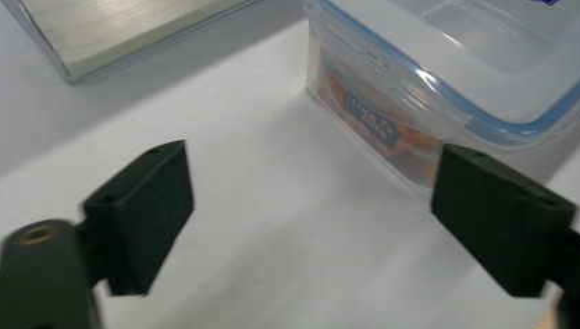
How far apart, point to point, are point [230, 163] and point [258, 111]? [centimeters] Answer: Close to 4.1cm.
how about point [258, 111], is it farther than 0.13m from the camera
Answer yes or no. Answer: yes
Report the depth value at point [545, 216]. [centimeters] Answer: Roughly 6.2cm.
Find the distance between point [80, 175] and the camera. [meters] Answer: 0.164m or so.
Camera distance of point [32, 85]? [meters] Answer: Estimated at 0.197m.
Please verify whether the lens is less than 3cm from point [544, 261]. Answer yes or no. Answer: no
